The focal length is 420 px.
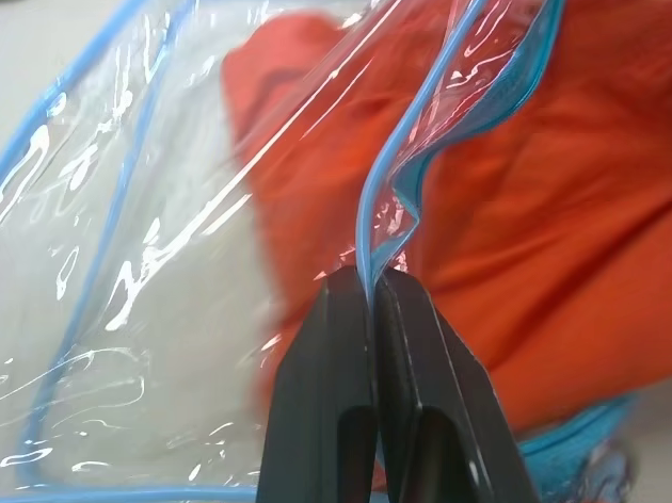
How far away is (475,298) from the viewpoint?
4.99 inches

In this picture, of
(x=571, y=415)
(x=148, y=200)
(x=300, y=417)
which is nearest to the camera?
(x=300, y=417)

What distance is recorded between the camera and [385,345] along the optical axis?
70 millimetres

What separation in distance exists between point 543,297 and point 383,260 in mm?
58

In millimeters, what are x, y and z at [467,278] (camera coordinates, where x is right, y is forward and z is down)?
(41, 131, 8)

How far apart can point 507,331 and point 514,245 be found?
3.0cm

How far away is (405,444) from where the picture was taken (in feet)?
0.200

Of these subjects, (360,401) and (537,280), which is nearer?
(360,401)

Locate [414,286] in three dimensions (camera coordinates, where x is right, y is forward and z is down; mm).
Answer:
(15, 80, 7)

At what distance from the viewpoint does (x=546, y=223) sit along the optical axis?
0.441 ft

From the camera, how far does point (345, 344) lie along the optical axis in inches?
2.58

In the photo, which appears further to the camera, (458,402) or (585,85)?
(585,85)

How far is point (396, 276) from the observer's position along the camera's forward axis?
8.3 cm

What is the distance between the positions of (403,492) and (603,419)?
0.077m

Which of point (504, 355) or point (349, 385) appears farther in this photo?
point (504, 355)

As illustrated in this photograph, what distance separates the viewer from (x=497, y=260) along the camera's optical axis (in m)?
0.131

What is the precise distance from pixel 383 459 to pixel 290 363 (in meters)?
0.024

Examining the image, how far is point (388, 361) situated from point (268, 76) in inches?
6.13

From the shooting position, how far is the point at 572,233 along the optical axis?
13.1 centimetres

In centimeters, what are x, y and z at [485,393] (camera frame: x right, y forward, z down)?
(2.2, 6.1, 2.1)

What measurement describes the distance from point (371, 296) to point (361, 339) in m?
0.013

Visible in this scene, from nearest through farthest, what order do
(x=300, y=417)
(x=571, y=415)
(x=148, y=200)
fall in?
(x=300, y=417)
(x=571, y=415)
(x=148, y=200)

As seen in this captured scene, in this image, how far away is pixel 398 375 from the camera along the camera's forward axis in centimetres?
6.3
